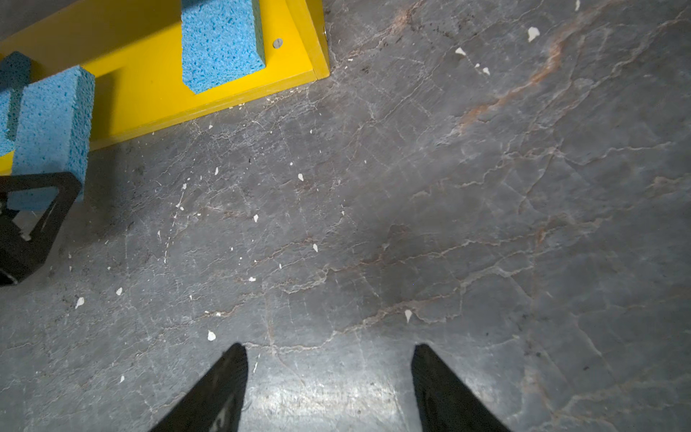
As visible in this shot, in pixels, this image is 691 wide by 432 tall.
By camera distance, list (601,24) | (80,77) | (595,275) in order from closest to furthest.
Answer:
(595,275) < (601,24) < (80,77)

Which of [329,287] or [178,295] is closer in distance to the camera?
[329,287]

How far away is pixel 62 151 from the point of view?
21.4cm

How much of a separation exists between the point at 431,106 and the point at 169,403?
305 mm

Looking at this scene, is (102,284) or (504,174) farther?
(102,284)

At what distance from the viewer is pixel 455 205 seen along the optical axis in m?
0.168

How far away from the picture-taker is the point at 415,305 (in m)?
0.164

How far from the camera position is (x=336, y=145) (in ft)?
0.654

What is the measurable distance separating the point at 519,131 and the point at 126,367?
14.28 inches

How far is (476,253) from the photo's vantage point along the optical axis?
0.525 feet

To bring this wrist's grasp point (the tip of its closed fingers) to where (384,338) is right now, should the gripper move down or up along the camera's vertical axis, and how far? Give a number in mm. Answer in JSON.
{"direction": "down", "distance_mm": 28}

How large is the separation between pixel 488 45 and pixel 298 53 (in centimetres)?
14.8

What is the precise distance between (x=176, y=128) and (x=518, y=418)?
0.345m

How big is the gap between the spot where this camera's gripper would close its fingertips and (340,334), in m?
0.085

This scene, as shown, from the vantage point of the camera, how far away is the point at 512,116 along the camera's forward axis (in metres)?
0.168

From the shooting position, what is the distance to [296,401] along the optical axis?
0.570 feet

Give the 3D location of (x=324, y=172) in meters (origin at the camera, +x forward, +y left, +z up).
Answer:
(0.198, 0.005, 0.034)

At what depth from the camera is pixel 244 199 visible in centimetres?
21.3

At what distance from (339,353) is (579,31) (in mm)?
266

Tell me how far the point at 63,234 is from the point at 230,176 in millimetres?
211

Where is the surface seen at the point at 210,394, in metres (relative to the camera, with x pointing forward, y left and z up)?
(0.068, 0.033, -0.046)

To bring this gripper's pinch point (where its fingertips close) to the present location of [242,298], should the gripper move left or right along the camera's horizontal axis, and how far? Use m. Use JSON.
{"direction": "left", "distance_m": 0.070}

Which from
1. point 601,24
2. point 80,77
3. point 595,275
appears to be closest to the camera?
point 595,275

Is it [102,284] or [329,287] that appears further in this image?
[102,284]

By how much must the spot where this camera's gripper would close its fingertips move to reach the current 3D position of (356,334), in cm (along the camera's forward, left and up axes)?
(7.7, -1.9, -2.7)

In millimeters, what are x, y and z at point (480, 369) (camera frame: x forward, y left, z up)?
(149, -93, -88)

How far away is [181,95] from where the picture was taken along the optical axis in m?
0.237
